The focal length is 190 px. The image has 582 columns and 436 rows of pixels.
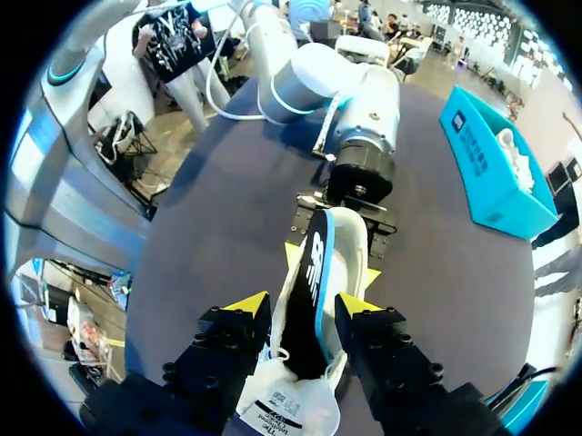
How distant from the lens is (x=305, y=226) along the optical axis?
0.233 m

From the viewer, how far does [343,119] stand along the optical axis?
24.2cm

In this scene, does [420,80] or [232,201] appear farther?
[420,80]

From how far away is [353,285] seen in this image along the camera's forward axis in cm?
17.9

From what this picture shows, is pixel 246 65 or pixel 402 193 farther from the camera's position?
pixel 246 65

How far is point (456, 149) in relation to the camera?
34.4cm

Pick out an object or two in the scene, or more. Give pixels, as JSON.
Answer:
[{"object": "insole", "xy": [309, 301]}, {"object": "shoe", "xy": [350, 263]}]

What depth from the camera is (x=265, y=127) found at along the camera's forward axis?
390 millimetres

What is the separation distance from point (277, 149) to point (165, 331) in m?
0.400

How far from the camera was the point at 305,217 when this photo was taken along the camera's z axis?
237 mm

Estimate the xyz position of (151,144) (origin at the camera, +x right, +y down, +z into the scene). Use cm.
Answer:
(-170.8, -88.0, 149.8)

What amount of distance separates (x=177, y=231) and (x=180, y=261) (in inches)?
2.28

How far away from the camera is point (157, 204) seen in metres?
0.797

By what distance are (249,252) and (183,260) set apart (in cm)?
12.2

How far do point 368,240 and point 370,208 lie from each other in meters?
0.041

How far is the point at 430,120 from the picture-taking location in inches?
16.39

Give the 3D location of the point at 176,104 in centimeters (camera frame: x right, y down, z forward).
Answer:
(-180.4, -168.4, 187.5)

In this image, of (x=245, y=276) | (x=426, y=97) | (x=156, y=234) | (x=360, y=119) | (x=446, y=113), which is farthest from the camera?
(x=426, y=97)
